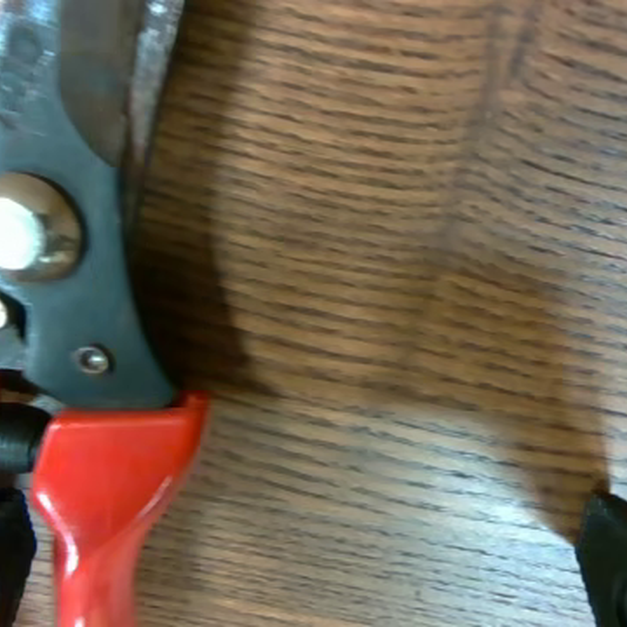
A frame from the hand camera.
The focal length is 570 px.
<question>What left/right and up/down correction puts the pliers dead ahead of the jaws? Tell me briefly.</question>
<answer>1.7 inches to the left and 1.2 inches up.</answer>
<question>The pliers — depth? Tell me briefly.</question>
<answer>Roughly 3.1 inches.</answer>
